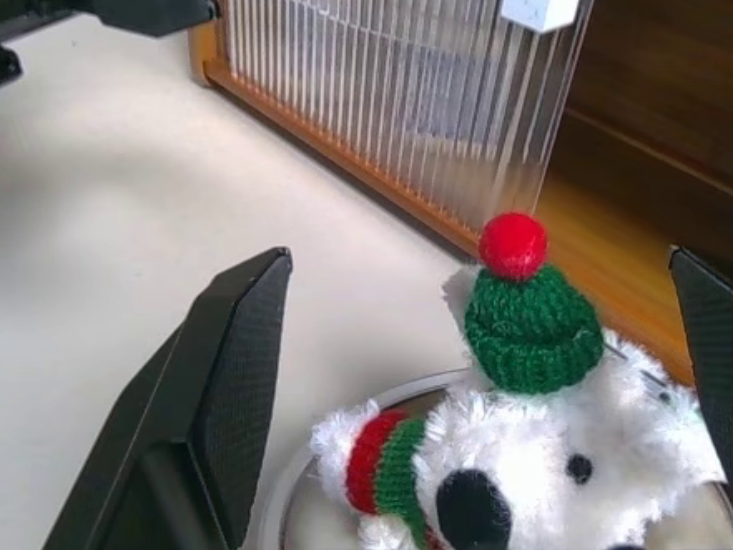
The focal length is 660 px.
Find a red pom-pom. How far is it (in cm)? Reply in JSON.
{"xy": [512, 248], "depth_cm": 13.8}
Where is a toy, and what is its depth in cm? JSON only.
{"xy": [564, 444], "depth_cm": 14.8}
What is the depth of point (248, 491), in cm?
8.4
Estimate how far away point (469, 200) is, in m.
0.290
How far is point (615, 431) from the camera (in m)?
0.149
